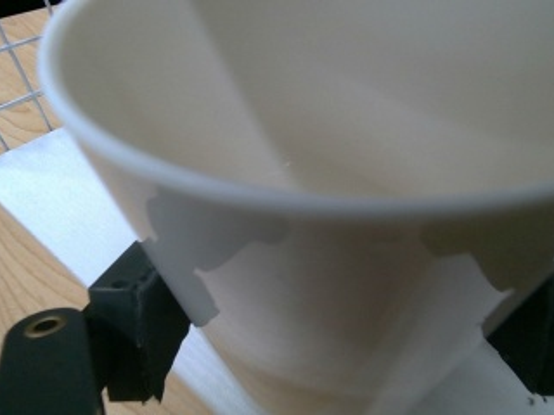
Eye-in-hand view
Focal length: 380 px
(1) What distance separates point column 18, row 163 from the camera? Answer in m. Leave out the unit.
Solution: 0.199
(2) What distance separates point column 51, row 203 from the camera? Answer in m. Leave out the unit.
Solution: 0.180
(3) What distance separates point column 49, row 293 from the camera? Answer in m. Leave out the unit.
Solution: 0.165
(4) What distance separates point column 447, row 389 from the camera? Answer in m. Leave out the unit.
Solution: 0.121
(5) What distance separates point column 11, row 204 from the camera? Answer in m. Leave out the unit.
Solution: 0.179
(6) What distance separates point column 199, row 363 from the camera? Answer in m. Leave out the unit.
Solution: 0.128
